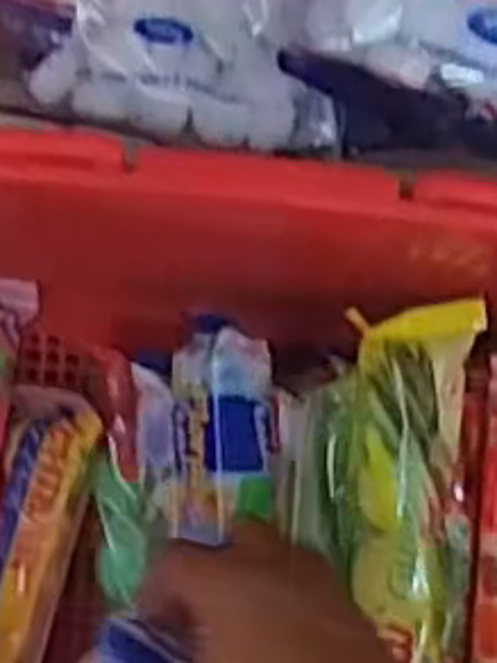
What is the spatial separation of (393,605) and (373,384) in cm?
8.7

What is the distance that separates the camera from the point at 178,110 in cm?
47.3

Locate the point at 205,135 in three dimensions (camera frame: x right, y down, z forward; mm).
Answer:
(-16, -69, 475)

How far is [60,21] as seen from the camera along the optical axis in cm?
45.6

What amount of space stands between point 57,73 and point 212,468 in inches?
6.72

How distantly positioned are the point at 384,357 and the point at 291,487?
0.255 feet

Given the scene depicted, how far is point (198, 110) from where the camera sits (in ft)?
1.549

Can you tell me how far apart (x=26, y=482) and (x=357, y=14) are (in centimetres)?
25.7

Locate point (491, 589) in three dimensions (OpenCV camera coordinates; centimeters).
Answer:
(9.9, 10.5, 52.2)

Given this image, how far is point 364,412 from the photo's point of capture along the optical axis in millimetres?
514

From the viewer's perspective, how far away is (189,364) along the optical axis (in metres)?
0.559

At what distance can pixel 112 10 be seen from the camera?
1.504 ft

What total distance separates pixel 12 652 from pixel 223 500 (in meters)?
0.132

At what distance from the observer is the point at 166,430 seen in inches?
22.13

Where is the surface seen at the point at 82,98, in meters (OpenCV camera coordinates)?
(-0.060, -0.082, 0.477)

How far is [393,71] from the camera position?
1.462 feet

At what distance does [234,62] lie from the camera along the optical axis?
1.526 feet
